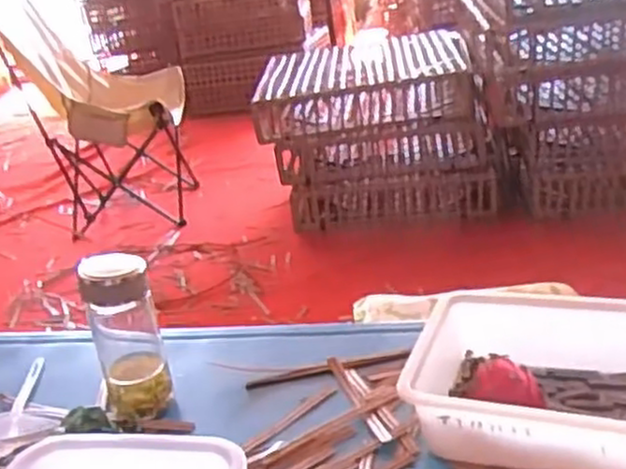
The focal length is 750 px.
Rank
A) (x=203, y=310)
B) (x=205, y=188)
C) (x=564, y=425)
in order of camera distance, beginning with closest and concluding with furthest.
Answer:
(x=564, y=425)
(x=203, y=310)
(x=205, y=188)

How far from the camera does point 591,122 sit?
2.062m

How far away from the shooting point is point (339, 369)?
78.8cm

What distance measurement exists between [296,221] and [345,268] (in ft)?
0.767

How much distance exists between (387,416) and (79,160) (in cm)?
182.3

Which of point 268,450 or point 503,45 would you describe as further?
point 503,45

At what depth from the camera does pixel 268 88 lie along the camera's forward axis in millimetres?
2093

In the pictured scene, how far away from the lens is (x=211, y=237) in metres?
2.391

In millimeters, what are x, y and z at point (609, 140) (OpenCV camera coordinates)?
(797, -251, 2078)

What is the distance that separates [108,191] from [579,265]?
1.440 metres

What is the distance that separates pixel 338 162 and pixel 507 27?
0.560m

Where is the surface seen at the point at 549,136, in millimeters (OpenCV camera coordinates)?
(638, -263, 2077)

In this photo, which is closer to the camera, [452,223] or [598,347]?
[598,347]

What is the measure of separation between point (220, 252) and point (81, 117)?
571mm

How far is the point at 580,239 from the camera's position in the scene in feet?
6.306

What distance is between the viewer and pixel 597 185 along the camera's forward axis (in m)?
2.112

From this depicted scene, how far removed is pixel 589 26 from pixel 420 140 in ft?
1.632

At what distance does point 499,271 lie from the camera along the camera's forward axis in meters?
1.907

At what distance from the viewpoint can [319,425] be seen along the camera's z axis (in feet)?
2.347

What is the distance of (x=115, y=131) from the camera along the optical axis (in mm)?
2208

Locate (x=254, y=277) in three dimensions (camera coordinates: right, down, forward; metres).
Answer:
(-0.153, 0.113, 1.930)

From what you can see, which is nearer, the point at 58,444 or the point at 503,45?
the point at 58,444

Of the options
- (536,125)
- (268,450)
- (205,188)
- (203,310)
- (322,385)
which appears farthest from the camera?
(205,188)
